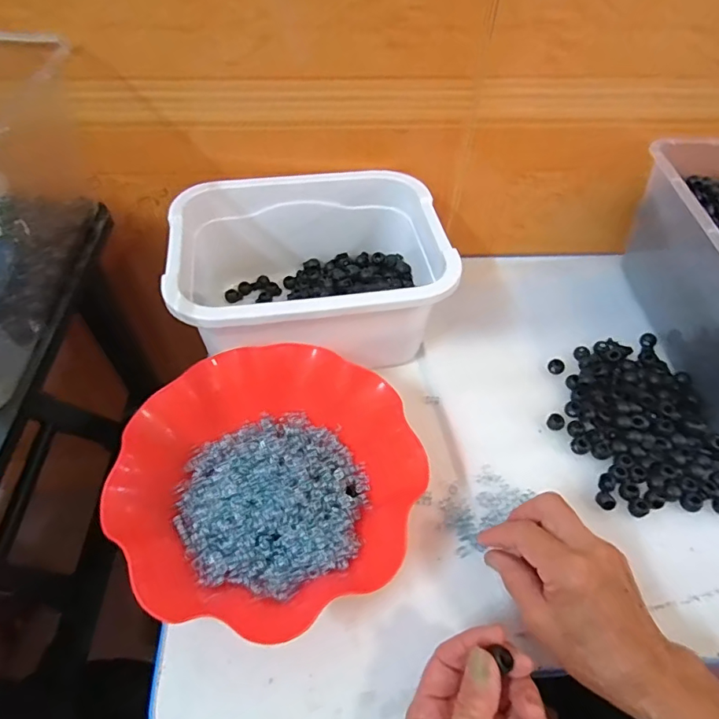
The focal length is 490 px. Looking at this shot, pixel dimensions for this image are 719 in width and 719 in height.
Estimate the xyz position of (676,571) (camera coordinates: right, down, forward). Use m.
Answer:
(0.250, 0.167, 0.389)

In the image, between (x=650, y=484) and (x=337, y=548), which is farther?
(x=650, y=484)

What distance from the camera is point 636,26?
0.440 metres

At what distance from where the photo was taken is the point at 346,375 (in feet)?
1.430

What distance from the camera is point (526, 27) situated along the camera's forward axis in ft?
1.419

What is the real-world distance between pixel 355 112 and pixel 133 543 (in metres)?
0.423

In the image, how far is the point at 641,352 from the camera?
0.518 m

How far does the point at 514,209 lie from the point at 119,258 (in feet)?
1.542

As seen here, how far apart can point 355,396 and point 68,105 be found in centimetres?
36.9

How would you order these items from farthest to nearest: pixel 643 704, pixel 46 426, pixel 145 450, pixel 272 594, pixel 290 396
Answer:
pixel 46 426, pixel 290 396, pixel 145 450, pixel 272 594, pixel 643 704

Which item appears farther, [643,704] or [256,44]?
[256,44]

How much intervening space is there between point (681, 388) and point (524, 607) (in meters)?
0.276

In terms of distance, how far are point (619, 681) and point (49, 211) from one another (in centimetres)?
58.0

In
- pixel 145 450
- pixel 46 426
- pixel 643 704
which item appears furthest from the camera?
pixel 46 426

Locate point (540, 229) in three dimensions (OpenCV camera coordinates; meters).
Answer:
(0.217, -0.157, 0.593)

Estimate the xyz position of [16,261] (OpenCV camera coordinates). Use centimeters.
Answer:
(-30.0, -8.6, 43.1)

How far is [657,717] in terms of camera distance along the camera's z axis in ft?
0.920

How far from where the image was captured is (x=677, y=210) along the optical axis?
1.539 feet

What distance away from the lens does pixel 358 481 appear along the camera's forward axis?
41.3 centimetres

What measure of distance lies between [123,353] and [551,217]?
54.0 centimetres

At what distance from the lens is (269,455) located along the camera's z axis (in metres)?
0.404

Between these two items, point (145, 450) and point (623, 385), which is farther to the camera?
point (623, 385)

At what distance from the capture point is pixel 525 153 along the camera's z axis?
52.5 centimetres
